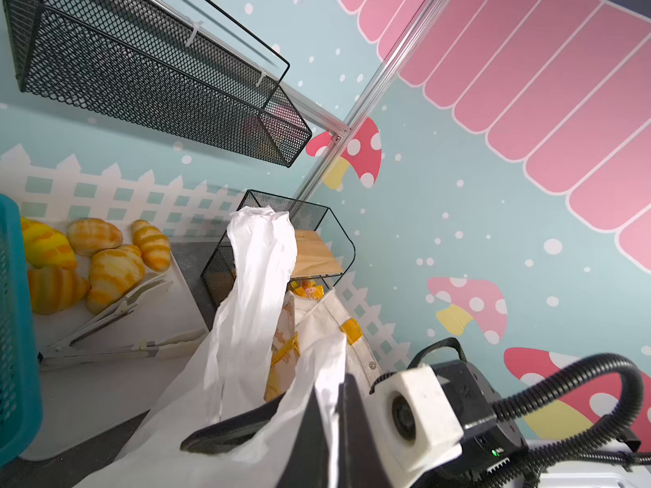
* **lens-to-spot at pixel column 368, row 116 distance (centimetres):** 80.2
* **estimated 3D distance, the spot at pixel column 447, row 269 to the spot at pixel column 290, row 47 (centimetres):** 60.2
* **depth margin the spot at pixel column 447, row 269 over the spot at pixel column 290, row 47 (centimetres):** 12.4
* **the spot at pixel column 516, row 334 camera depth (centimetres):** 60.8
